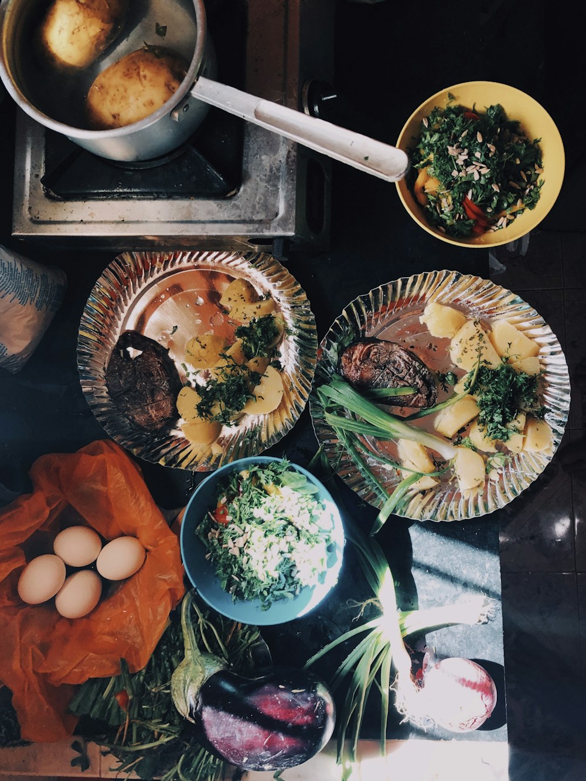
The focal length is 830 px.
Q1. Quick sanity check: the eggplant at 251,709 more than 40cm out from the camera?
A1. yes

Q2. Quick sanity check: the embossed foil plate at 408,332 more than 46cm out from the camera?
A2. yes

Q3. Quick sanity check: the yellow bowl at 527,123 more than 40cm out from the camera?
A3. yes

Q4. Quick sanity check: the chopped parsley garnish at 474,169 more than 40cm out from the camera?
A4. yes

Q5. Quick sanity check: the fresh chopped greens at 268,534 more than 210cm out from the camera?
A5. no

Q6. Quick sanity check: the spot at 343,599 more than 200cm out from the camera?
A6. no

